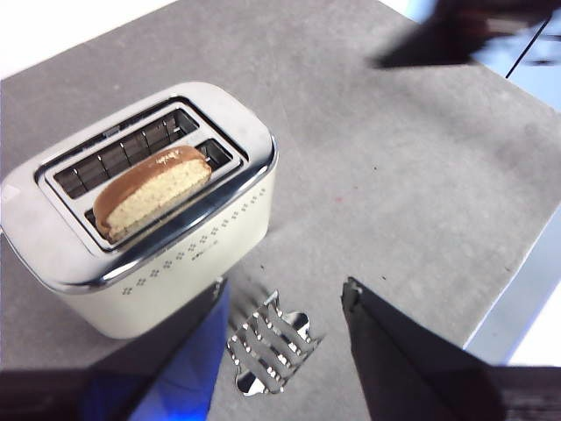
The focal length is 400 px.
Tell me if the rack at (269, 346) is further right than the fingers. no
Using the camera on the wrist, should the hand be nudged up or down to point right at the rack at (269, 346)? down
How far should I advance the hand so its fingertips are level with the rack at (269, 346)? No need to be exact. 28 cm
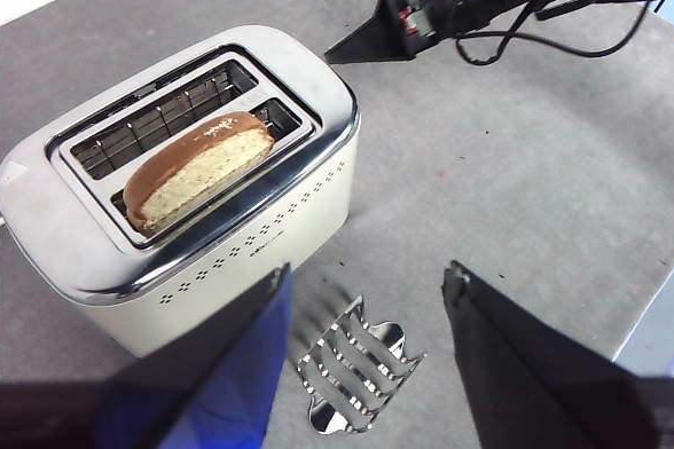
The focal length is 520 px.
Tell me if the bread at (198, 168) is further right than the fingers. no
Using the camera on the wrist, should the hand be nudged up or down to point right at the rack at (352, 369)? down
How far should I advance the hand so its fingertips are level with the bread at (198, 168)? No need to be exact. 19 cm
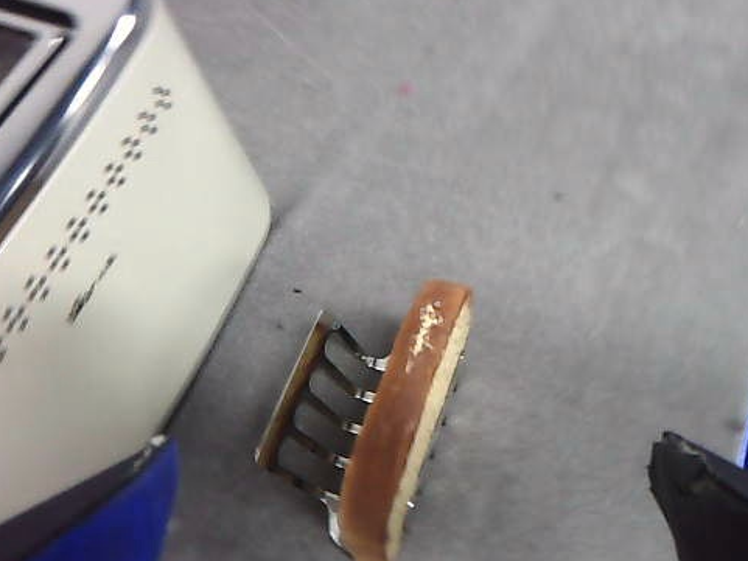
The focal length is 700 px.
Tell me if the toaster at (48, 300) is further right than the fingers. no
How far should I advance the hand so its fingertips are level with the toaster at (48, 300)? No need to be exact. 15 cm
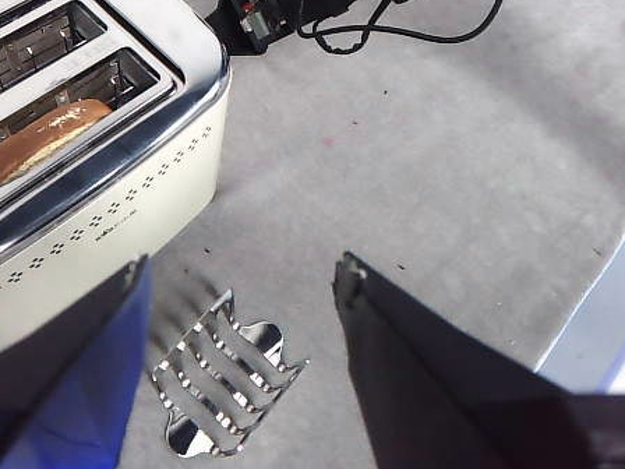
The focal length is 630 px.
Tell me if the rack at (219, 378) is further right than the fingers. no
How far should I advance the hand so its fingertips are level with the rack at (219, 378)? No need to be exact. 27 cm
